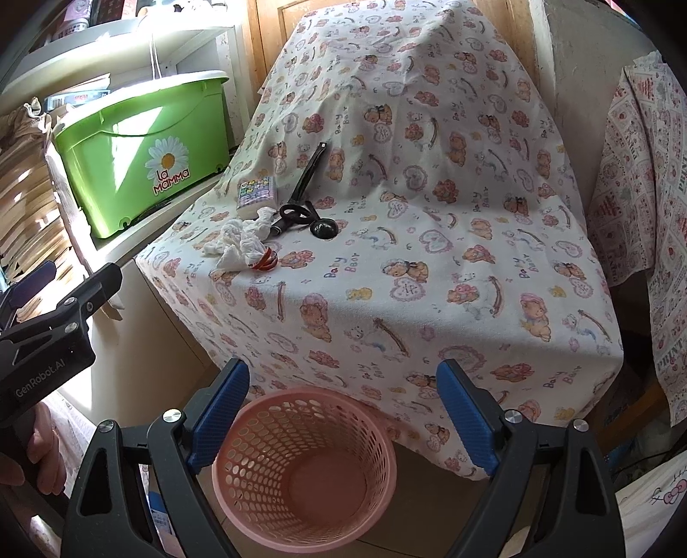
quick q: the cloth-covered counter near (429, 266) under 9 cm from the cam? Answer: No
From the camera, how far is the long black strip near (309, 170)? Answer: Its depth is about 33.9 cm.
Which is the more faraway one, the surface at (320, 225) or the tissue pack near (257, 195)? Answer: I think the tissue pack near (257, 195).
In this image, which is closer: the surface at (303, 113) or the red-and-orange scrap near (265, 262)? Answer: The red-and-orange scrap near (265, 262) is closer to the camera.
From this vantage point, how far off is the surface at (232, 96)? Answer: 51.2 cm, roughly.
